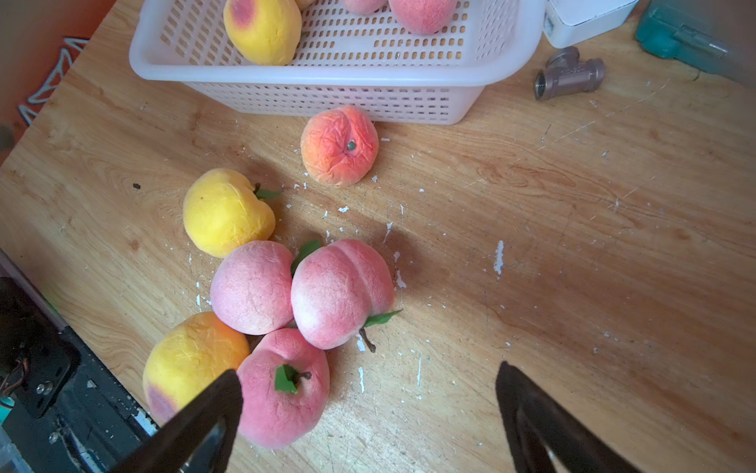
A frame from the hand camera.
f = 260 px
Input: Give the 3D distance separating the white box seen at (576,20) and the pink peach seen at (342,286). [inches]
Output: 12.2 in
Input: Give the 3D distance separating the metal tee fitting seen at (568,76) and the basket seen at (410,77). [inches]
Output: 6.6 in
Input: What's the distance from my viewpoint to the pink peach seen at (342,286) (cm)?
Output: 18.2 cm
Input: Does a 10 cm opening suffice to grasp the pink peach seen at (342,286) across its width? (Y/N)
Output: Y
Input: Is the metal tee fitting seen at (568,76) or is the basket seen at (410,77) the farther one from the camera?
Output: the metal tee fitting
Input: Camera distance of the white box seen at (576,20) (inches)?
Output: 9.7 in
